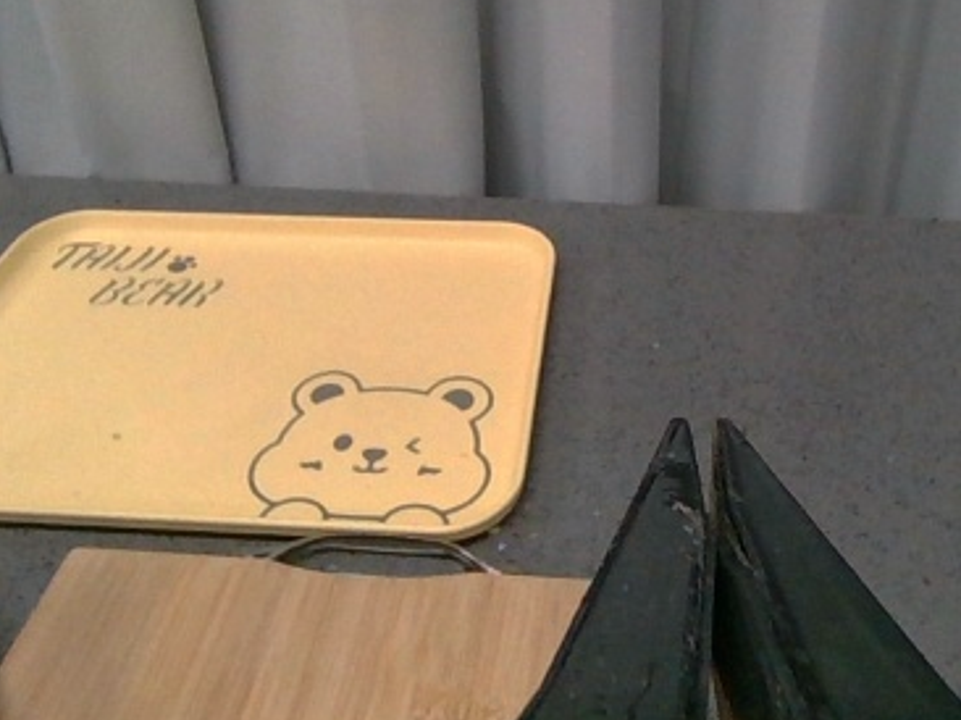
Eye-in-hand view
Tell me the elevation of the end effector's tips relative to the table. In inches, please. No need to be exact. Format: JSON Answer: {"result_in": 11}
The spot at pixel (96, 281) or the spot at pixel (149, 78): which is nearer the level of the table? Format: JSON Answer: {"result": "spot at pixel (96, 281)"}
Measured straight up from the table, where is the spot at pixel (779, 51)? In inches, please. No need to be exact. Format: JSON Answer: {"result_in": 4}
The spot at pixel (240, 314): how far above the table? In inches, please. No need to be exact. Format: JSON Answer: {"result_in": 0}
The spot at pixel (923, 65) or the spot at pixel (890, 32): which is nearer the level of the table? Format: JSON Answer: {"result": "spot at pixel (923, 65)"}
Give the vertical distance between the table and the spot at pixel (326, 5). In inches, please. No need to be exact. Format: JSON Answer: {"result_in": 5}
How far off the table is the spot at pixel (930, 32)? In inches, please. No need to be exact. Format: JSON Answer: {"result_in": 4}
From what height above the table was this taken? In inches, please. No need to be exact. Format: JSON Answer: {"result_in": 13}
